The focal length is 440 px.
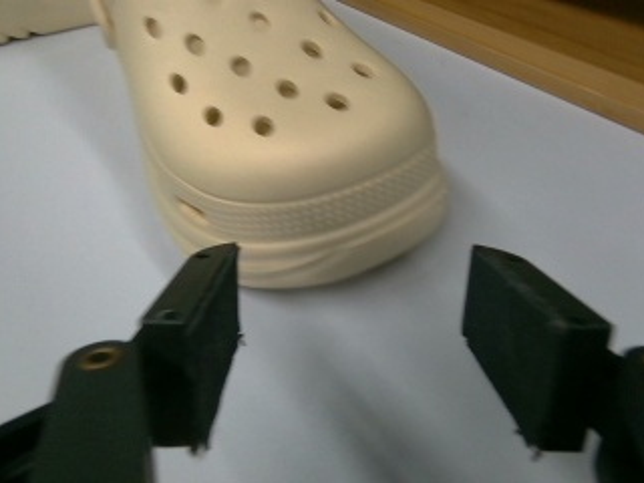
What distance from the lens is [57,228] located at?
0.208 m

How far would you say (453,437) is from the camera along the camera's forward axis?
0.142m

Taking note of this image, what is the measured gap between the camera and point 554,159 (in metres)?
0.204

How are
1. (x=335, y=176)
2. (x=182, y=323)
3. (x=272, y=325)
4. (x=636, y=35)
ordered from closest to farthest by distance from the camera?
(x=182, y=323)
(x=335, y=176)
(x=272, y=325)
(x=636, y=35)

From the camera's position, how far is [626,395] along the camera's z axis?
62 mm

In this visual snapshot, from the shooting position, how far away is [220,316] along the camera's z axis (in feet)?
0.271

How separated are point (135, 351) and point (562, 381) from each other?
67 millimetres

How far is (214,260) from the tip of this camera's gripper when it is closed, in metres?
0.036

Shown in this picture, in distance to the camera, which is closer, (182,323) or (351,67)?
(182,323)

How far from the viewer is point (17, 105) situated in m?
0.274

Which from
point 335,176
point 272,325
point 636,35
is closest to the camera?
point 335,176

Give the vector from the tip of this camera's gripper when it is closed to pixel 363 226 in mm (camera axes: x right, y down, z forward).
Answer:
(8, -13, 31)

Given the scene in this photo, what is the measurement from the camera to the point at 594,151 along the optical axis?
0.204 m

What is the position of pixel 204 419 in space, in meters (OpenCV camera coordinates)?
(-0.020, 0.031, 0.074)

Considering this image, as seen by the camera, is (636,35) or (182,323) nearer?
(182,323)

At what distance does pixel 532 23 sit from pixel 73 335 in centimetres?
29.3

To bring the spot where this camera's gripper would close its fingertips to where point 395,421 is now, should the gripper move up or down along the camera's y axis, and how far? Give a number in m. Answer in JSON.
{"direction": "down", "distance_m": 0.052}

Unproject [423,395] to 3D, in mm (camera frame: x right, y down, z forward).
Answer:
(35, 53, 151)

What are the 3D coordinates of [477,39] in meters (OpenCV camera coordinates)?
(0.089, -0.115, 0.251)

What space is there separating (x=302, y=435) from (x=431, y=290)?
0.072 m

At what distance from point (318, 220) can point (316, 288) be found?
0.046 m

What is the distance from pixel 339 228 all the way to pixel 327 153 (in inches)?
0.95

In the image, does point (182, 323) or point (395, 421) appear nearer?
point (182, 323)

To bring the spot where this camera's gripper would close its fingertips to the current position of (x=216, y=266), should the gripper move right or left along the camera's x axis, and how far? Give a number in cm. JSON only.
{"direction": "left", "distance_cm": 2.7}

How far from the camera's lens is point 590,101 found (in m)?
0.218

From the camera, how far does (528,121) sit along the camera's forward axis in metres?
0.220

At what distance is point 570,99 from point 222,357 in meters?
0.223
